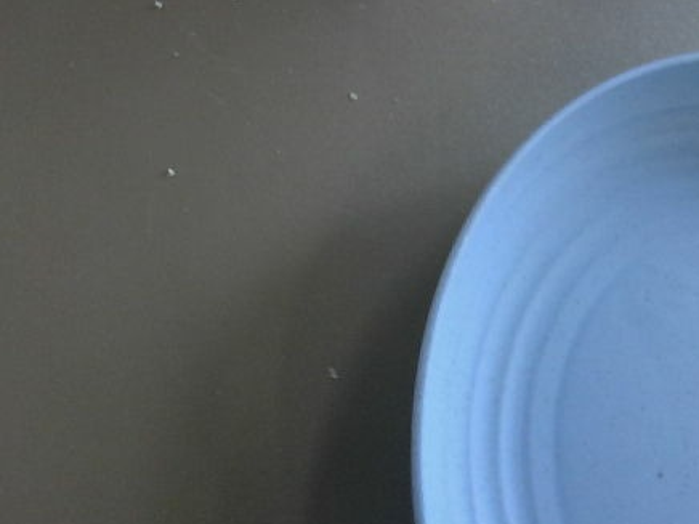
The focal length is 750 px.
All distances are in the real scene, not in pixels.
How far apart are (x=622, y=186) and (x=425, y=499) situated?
111 millimetres

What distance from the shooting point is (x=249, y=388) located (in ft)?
0.597

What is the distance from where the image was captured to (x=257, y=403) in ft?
0.596

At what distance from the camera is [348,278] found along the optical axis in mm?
195

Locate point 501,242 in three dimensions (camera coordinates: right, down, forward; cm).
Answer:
(3.8, -0.5, 18.5)

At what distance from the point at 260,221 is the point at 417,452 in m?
0.074

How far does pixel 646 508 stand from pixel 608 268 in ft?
0.211

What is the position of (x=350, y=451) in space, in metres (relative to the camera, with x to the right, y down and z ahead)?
(0.000, 0.046, 0.184)

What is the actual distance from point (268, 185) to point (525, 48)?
9.3 cm

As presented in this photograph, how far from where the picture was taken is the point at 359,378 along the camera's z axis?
0.189 meters

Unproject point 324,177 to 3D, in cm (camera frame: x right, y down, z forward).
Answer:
(-0.7, -2.3, 20.0)

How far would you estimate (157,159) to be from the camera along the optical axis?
0.630ft

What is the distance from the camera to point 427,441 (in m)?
0.157

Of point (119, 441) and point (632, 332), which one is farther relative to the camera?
point (632, 332)

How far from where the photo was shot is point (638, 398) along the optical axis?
0.200m

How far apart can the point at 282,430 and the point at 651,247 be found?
117 millimetres

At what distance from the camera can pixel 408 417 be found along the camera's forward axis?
189 millimetres

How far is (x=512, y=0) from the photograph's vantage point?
228 mm

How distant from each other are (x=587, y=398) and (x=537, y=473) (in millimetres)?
25

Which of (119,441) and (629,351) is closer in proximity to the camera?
(119,441)
